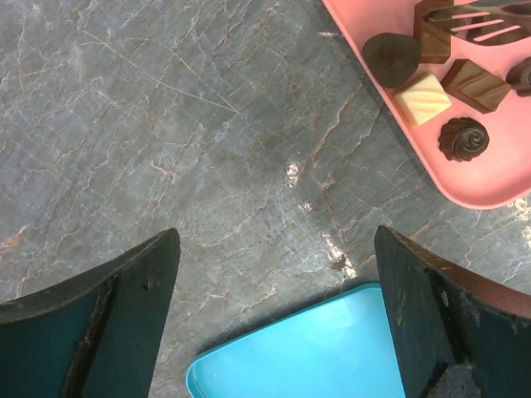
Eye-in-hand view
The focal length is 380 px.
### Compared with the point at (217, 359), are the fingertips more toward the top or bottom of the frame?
Top

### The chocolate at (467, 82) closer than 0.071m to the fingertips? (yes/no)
No

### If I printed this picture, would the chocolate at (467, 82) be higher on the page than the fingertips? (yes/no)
Yes

